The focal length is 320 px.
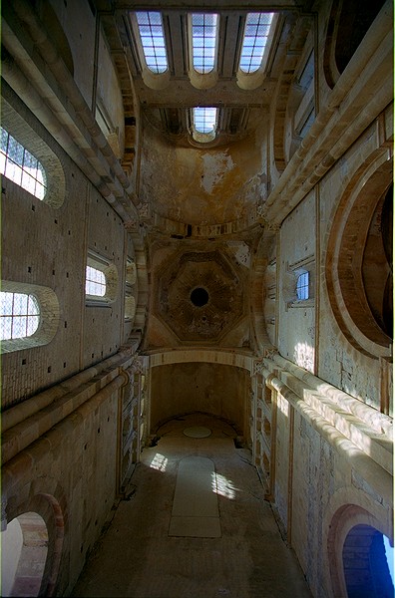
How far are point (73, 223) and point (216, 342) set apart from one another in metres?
8.49

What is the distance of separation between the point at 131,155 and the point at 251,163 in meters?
4.32

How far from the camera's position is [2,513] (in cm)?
337

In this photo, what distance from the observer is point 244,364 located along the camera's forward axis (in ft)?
37.7

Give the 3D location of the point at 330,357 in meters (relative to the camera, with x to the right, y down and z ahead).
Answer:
(2.36, 1.03, 5.64)

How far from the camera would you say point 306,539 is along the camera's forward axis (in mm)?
5953

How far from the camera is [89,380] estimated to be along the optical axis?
6.41 m

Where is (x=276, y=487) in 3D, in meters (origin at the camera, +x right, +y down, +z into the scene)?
(2.05, 4.88, 8.22)

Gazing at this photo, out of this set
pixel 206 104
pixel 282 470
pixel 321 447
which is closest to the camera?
pixel 321 447

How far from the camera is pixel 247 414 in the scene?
485 inches

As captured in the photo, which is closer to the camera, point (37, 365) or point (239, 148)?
point (37, 365)

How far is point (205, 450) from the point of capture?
11477 mm

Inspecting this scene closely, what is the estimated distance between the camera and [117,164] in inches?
274

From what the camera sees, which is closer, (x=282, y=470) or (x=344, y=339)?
(x=344, y=339)

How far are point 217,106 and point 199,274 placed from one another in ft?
20.0

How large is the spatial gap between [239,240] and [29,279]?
873 cm

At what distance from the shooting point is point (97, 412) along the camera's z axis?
673 cm

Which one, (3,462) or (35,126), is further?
(35,126)

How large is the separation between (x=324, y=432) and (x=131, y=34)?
967 centimetres

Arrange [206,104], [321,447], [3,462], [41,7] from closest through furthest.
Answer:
[3,462]
[41,7]
[321,447]
[206,104]

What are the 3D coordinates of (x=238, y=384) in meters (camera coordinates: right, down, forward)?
(1.75, 3.60, 13.46)

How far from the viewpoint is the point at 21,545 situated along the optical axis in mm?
3910

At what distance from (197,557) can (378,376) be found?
18.1 ft
